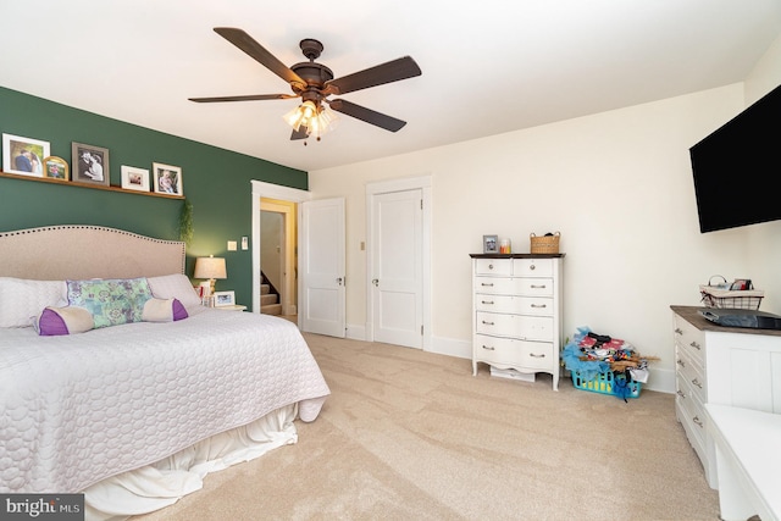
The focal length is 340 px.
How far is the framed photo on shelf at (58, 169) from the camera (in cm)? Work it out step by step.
Opposite edges: (43, 168), (69, 168)
True span: about 22.0 cm
Span in pixels = 69 - 43 = 26 px
Depth = focal length * true span / span in pixels = 340 * 22.0 / 26 = 287.7 cm
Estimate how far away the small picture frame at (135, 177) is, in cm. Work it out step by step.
Opposite edges: (120, 179), (149, 179)
True span: about 29.2 cm
Span in pixels = 149 - 120 = 29 px
Depth = focal length * true span / span in pixels = 340 * 29.2 / 29 = 342.3 cm
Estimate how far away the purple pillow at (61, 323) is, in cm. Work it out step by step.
Opposite edges: (35, 322), (93, 319)
True span: about 35.2 cm
Span in pixels = sqrt((93 - 35)^2 + (322 - 319)^2) = 58 px
Depth = focal length * true span / span in pixels = 340 * 35.2 / 58 = 206.3 cm
